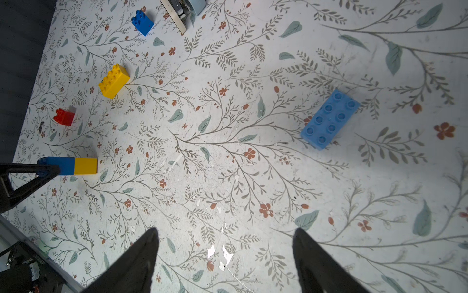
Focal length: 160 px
The separation between the fingertips and the light blue brick measures 17.8 cm.
The separation between the fingertips and the toy block measures 35.5 cm.
